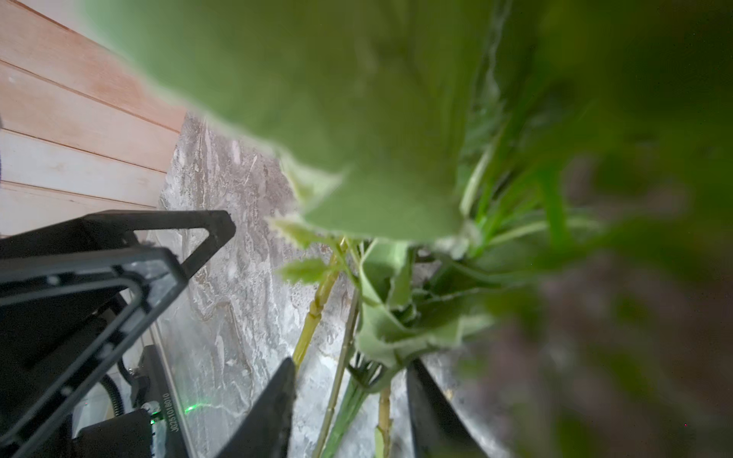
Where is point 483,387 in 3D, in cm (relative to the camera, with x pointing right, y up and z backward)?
(5.6, -6.4, -10.6)

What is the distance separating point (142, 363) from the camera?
12.63 inches

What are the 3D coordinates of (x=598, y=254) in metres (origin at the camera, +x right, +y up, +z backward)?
(0.087, -0.010, -0.089)

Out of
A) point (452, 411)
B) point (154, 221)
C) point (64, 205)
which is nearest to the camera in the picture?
point (452, 411)

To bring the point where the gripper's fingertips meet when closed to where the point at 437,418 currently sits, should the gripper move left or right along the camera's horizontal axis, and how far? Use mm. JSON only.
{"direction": "right", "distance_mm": 24}

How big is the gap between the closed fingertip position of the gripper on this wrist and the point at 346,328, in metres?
0.050

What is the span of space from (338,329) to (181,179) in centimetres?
31.6

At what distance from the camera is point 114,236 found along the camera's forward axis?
147 millimetres

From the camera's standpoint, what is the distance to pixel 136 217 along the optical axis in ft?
0.481

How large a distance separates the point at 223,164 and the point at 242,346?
6.95 inches

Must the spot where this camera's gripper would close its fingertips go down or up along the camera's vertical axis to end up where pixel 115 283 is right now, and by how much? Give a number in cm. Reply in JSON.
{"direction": "up", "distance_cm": 3.3}

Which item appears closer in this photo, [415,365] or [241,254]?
[415,365]

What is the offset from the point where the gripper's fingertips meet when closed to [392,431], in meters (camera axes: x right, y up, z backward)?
(0.023, -0.046, -0.032)

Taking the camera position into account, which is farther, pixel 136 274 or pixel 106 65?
pixel 106 65

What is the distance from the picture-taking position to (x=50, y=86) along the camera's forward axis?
0.329 meters

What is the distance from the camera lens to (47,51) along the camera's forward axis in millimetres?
316

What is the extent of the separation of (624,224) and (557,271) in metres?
0.024

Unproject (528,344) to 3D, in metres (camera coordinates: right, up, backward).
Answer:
(0.070, -0.044, -0.099)

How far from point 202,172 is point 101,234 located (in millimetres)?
179

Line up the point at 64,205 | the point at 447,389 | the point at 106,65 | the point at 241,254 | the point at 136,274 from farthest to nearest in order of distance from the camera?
the point at 64,205 → the point at 106,65 → the point at 241,254 → the point at 447,389 → the point at 136,274

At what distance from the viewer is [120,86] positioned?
0.372 metres

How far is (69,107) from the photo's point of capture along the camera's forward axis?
34.8 cm

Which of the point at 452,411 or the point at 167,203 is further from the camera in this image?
the point at 167,203

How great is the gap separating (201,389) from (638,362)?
0.997 feet

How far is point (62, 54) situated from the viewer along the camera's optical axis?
0.325m

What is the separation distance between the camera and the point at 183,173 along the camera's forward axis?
35.0 centimetres

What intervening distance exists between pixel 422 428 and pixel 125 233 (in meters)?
0.176
